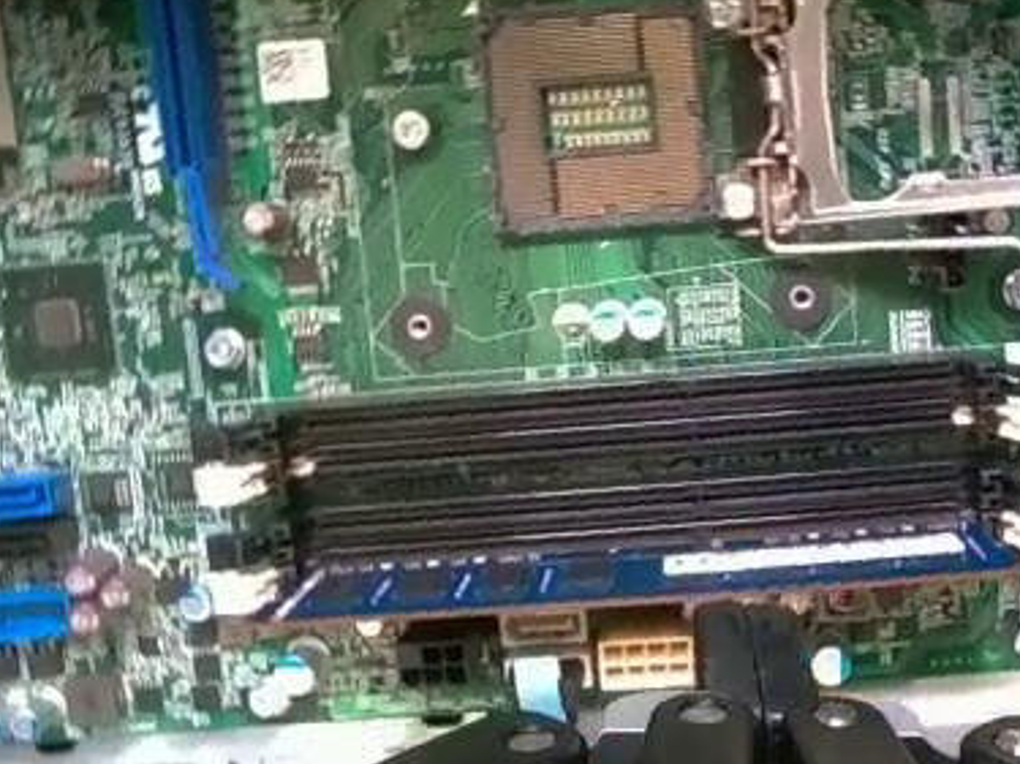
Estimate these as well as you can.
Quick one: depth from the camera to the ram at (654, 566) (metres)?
That's 0.198 metres.

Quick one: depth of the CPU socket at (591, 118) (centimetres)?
20.5 centimetres, roughly.

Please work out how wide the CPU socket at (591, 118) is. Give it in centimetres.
I'd put it at 4.0 centimetres.

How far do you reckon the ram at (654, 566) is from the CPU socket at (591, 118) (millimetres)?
Roughly 85 millimetres in a straight line.

